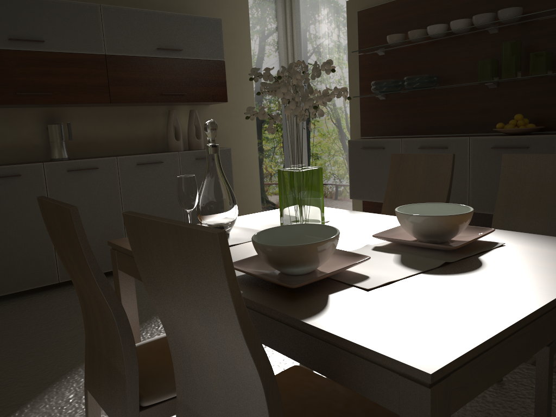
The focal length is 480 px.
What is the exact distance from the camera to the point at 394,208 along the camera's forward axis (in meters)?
2.42

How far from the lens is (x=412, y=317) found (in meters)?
0.96

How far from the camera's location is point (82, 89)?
3853 mm

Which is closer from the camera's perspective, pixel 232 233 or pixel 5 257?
pixel 232 233

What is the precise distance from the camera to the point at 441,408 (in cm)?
78

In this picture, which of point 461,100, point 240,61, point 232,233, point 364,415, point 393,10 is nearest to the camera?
point 364,415

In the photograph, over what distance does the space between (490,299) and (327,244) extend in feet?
1.25

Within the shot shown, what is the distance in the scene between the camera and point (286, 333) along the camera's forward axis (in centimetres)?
103

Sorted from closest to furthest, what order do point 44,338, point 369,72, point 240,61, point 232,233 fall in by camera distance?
point 232,233, point 44,338, point 369,72, point 240,61

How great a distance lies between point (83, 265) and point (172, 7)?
4.01m

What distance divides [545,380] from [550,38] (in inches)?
108

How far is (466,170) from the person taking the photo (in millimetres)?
3656

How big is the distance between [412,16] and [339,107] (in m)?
1.30

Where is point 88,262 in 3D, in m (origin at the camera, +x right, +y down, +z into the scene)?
(-0.46, 0.13, 1.18)

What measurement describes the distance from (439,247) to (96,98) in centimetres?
337

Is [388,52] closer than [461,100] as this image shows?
No

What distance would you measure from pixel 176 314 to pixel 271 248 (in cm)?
29

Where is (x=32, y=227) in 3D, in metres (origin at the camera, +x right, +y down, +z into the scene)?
(-1.89, 0.15, 3.72)

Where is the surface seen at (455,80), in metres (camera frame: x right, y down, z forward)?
(1.47, -1.06, 3.99)

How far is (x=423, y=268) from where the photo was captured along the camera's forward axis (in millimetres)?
1255

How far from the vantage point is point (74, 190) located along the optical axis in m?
3.89

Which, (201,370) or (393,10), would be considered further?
(393,10)

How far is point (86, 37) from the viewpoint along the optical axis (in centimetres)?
383
